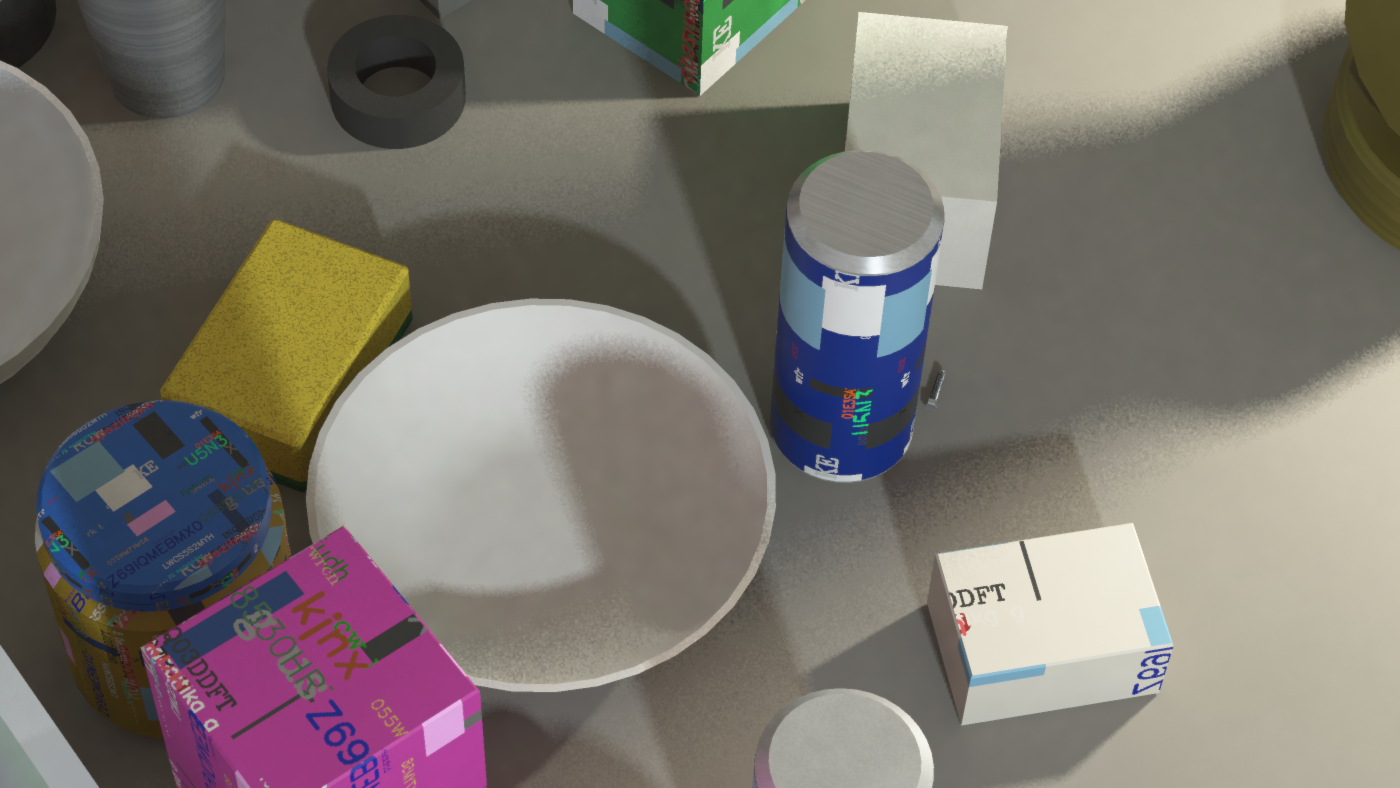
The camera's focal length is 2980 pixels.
[request] Estimate how far from the lens point 53,716 is. Give it in millimetres. Leave out the unit.
[reply] 1029
[request] how far between the box seen at 1048,623 and the can seen at 854,313
Give it in millimetres. Leave out the unit.
[reply] 127
[request] Point 53,716 and the block seen at 936,120: distance in millimetres? Leave out the unit.
[reply] 390
[request] How far is point 898,289 from point 159,390 in millimetres? Leave out the unit.
[reply] 292
[request] In the actual world, point 966,87 is how far from point 604,410 in millimetres? Leave out the unit.
[reply] 187
[request] Tell me the distance from the camera to the can seen at 854,313. Give it in millimetres. Leave out the unit.
[reply] 1003
